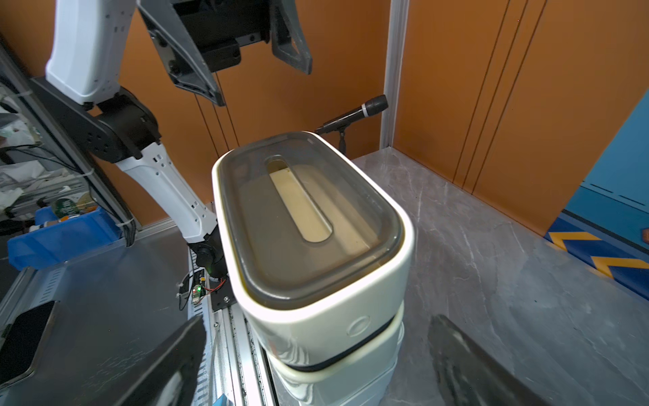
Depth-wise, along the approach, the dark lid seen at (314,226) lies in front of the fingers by 7 cm.
